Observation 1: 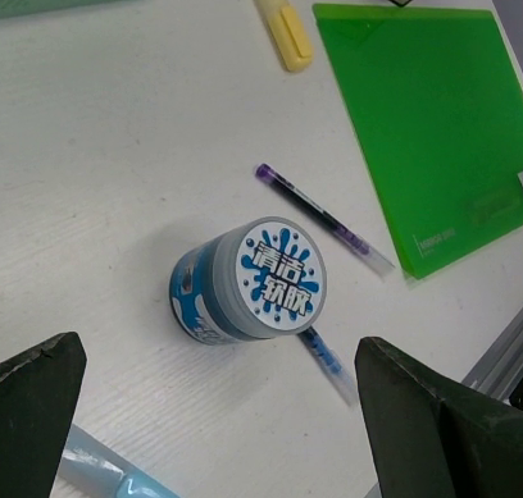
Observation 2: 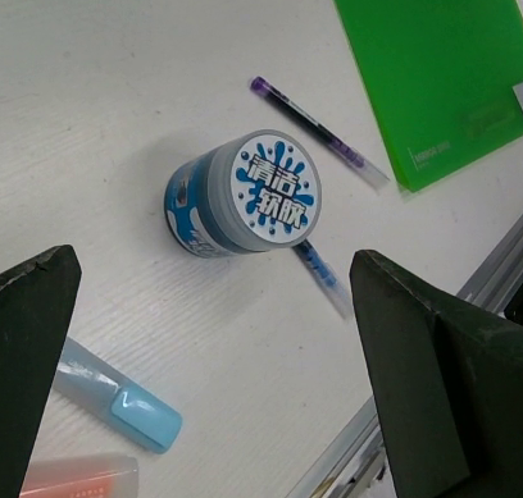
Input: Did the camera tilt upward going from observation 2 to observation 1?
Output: yes
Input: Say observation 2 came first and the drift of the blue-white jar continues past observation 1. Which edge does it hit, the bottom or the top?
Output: the bottom
